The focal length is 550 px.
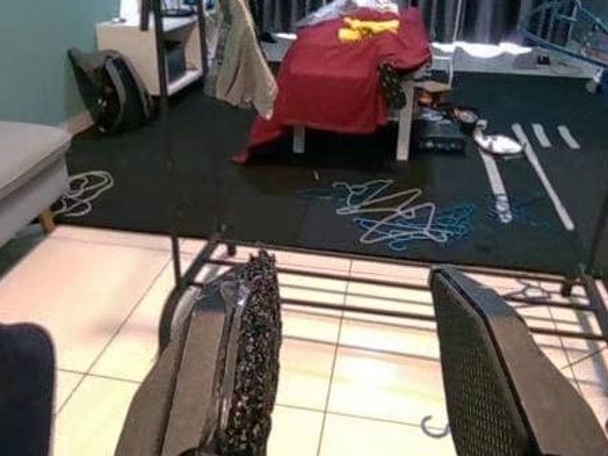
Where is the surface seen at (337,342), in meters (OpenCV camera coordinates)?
(0.075, 0.261, 1.274)

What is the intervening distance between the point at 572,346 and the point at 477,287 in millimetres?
1340

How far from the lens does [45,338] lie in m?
0.25

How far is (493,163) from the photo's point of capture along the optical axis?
2219mm

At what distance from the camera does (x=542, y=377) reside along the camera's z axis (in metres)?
0.07

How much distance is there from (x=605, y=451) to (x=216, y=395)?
0.05 metres

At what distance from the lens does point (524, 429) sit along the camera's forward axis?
0.234 feet

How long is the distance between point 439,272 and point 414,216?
172.4 centimetres

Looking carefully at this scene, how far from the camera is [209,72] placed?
3.317 ft

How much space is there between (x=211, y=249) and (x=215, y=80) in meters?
0.52

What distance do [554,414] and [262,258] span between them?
0.06 m

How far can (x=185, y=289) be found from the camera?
4.122ft

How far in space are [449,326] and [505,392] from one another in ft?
0.08

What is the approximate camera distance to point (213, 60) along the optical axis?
1005 mm

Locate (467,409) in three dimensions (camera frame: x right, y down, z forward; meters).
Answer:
(0.025, 0.028, 0.086)

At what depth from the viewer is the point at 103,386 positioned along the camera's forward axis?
3.742ft

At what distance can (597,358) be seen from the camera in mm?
1255

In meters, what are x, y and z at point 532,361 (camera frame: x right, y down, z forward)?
(0.032, 0.018, 0.078)
